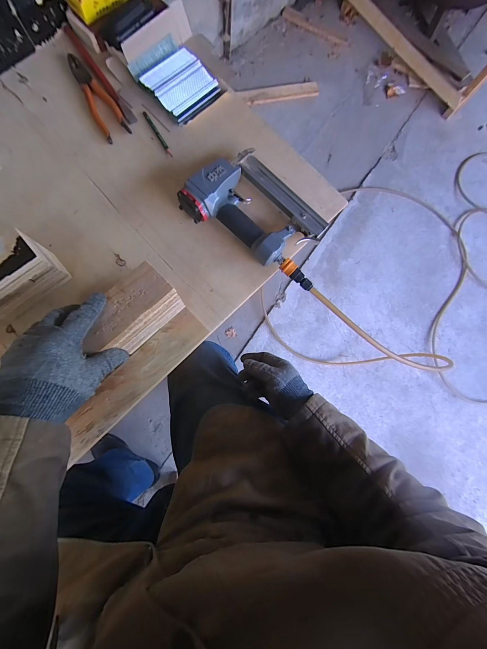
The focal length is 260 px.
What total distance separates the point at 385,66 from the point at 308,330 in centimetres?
128.7

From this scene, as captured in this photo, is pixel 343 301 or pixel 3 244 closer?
pixel 3 244

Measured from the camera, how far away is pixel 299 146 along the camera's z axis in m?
1.205

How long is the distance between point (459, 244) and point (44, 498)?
1511mm

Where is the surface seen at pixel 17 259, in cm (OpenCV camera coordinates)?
(-30.9, -9.0, 36.1)

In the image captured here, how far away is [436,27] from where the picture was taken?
1.164 m

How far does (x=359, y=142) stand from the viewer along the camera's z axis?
1.201 m

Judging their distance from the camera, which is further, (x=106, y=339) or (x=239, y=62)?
(x=239, y=62)

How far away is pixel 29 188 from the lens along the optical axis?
1.545ft

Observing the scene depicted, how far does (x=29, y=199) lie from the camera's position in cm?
46.8

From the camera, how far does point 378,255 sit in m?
1.135

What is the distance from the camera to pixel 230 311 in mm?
468

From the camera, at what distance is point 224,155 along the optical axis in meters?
0.510

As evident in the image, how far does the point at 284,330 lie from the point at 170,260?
68.8 centimetres

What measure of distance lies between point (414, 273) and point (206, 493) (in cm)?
117.2

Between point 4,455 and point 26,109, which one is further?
point 26,109

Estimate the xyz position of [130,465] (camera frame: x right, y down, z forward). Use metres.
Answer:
(-0.342, 0.426, 0.796)

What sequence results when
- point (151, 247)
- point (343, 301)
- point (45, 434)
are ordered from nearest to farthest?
point (45, 434) → point (151, 247) → point (343, 301)

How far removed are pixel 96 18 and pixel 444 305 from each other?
1375 mm

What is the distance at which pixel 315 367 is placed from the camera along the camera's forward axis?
3.516 feet

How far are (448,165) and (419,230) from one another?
0.330 metres

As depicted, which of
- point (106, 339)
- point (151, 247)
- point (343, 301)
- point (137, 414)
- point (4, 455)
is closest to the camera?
point (4, 455)

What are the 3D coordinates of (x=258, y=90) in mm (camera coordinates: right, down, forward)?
(69, -1063, 1200)
